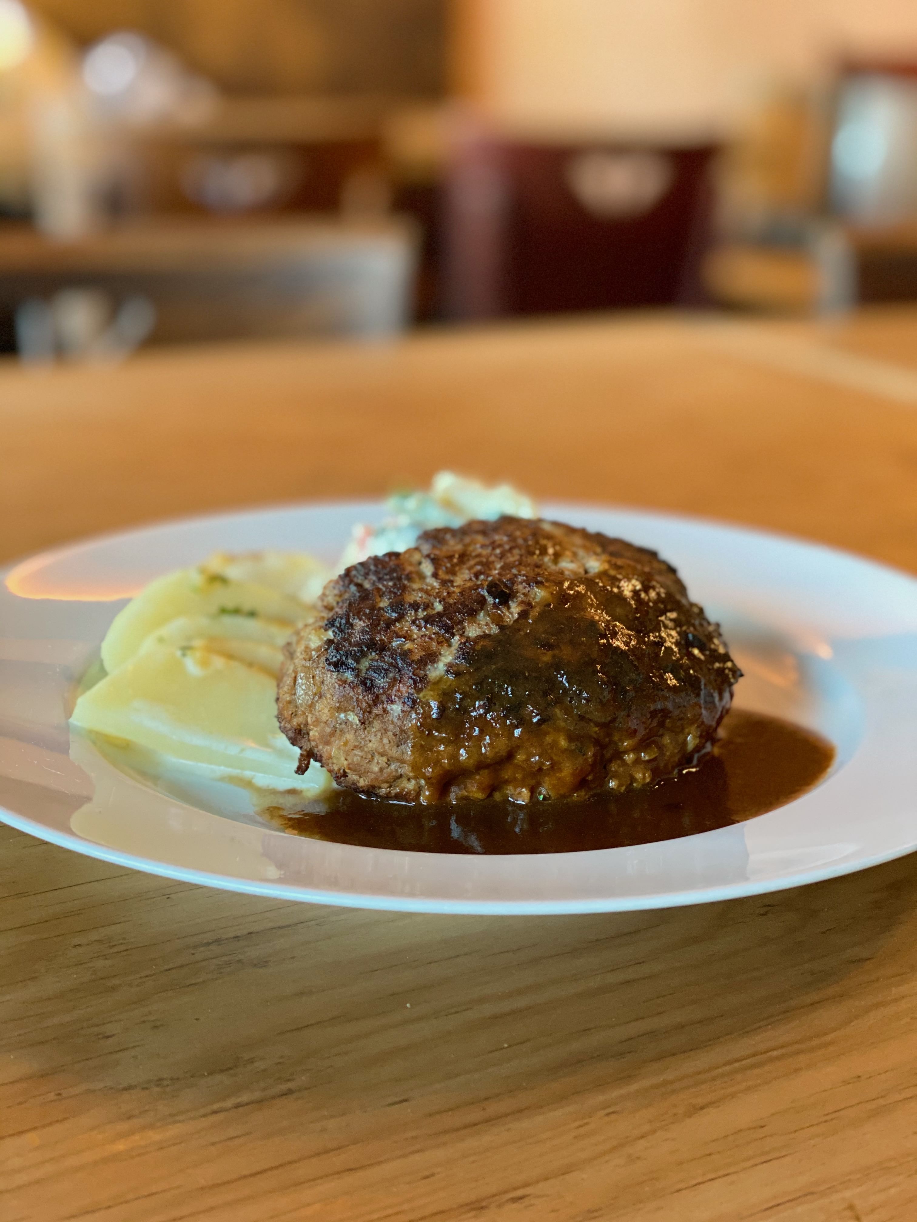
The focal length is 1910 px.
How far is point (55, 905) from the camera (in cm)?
43.4
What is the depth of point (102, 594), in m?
0.563
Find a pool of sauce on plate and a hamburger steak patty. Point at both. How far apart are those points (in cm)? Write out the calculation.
Pool of sauce on plate: pixel (592, 821), depth ≈ 45.6 cm
Hamburger steak patty: pixel (505, 667), depth ≈ 45.9 cm
Gap in the image plane ≈ 4.2 cm
Depth gap = 45.9 − 45.6 = 0.3 cm
Distance = √(gap in the image plane² + depth gap²) = √(4.2² + 0.3²) = 4.2 cm
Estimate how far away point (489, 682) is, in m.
0.458
